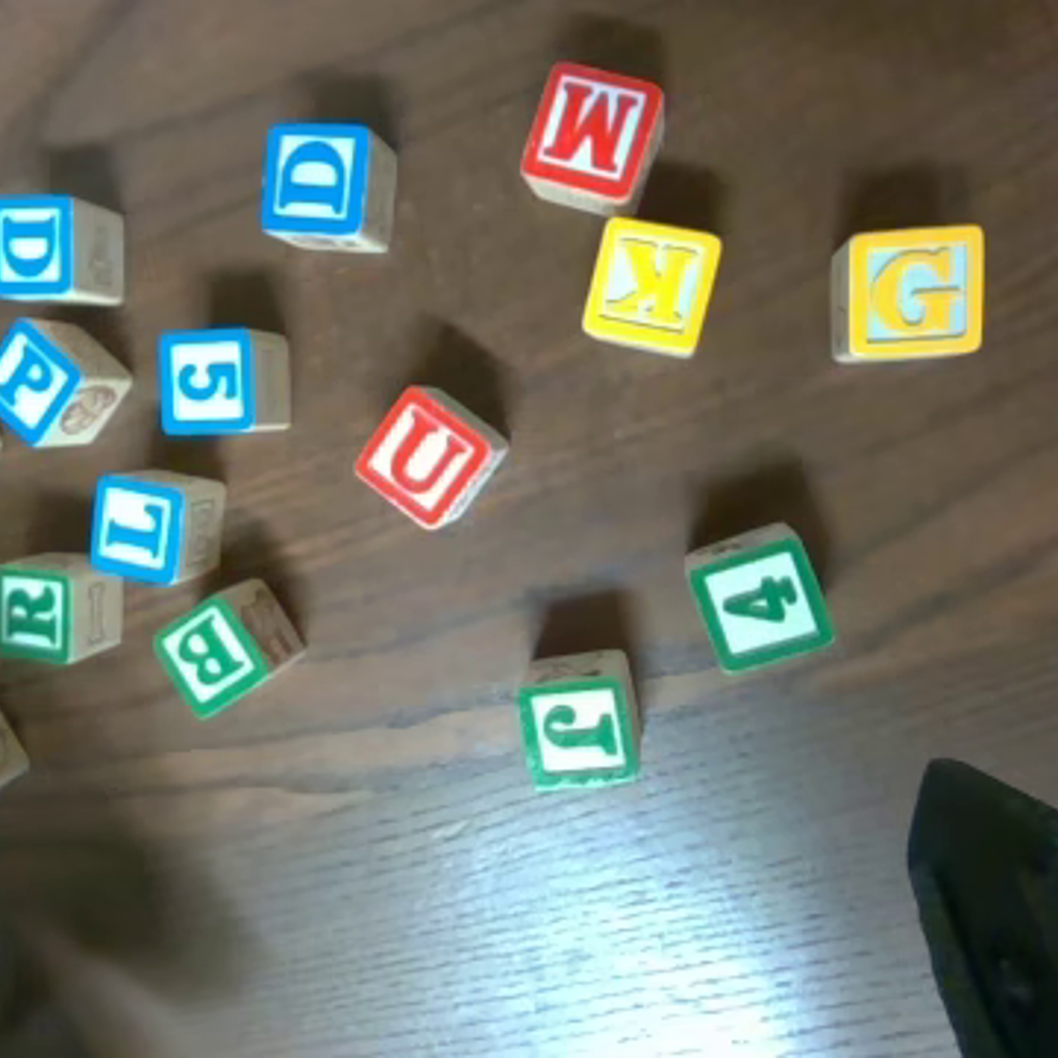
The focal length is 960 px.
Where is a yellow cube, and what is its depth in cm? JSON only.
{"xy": [906, 274], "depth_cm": 23.0}
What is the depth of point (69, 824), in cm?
35.0
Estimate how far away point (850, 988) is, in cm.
28.2
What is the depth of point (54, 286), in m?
0.293
